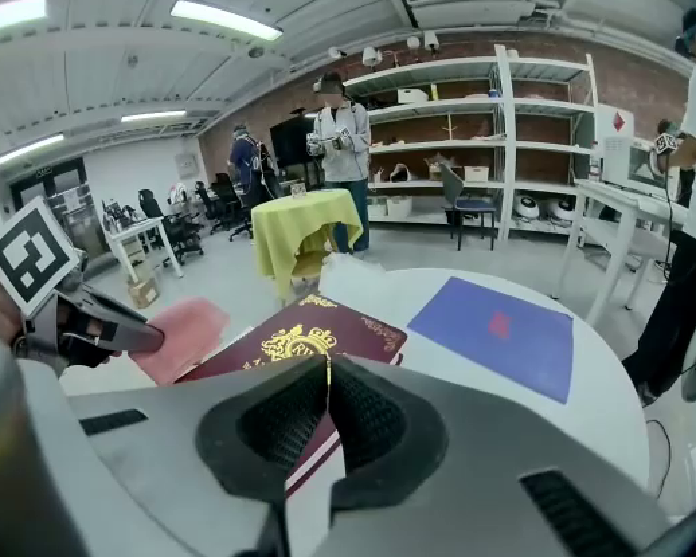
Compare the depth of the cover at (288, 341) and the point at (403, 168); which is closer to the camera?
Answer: the cover at (288, 341)
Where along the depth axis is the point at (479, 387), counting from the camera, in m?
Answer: 0.186 metres
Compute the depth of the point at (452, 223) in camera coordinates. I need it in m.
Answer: 2.022 metres
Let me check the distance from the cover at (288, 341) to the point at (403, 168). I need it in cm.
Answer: 239.9 centimetres
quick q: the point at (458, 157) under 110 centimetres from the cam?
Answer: no
